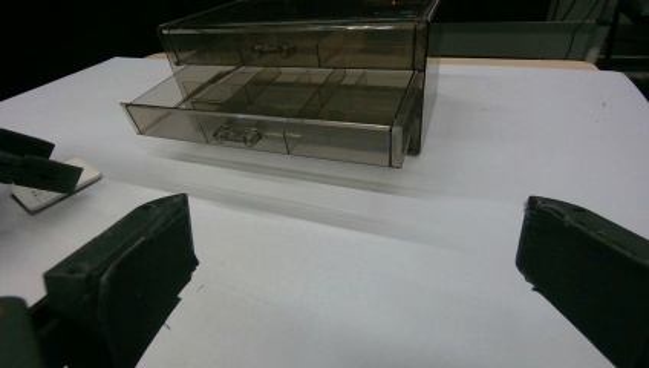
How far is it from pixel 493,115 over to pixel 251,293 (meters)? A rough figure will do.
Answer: I get 0.27 m.
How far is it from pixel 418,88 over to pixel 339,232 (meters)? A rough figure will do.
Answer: I get 0.12 m.
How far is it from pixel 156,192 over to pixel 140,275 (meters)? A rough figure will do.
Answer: I get 0.23 m.
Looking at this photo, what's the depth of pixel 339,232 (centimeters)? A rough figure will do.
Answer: 21 cm.
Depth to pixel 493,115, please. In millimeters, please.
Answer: Its depth is about 312 mm.
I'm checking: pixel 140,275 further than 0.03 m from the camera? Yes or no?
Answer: Yes.
